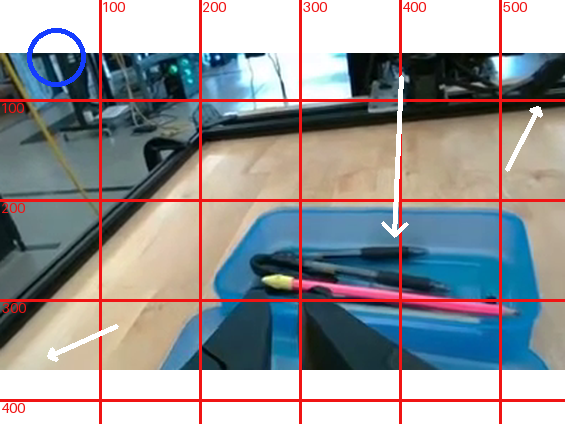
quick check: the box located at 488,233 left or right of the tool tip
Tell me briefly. Going by the photo, right.
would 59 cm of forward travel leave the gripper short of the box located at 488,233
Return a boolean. False
